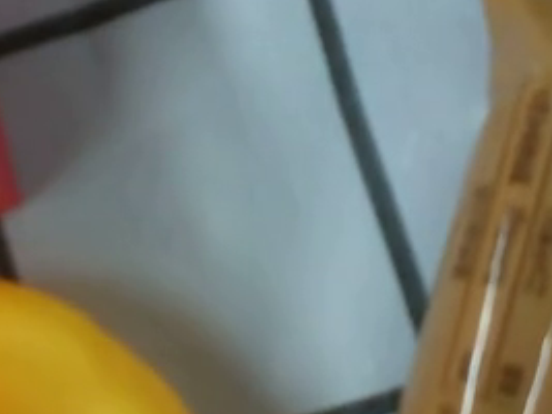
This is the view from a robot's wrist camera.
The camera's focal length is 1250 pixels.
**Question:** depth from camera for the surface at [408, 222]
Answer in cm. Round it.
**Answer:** around 14 cm

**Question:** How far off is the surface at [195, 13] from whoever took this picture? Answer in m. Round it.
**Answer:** around 0.14 m

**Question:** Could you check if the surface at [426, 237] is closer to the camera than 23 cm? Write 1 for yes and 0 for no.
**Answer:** 1

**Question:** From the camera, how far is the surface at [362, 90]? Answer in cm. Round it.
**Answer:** around 14 cm

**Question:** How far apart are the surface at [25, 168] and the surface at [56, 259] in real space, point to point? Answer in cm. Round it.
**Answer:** around 1 cm

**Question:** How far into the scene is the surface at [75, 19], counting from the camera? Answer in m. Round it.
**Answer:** around 0.14 m

